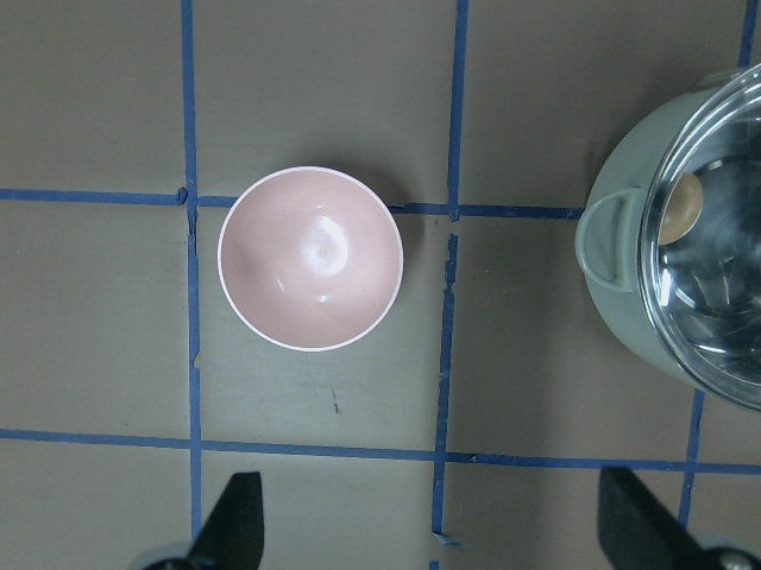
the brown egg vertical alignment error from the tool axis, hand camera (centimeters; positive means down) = -9
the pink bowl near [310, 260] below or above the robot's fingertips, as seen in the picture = above
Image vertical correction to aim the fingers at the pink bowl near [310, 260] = up
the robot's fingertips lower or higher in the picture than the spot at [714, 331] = lower
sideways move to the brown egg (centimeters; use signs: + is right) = 22
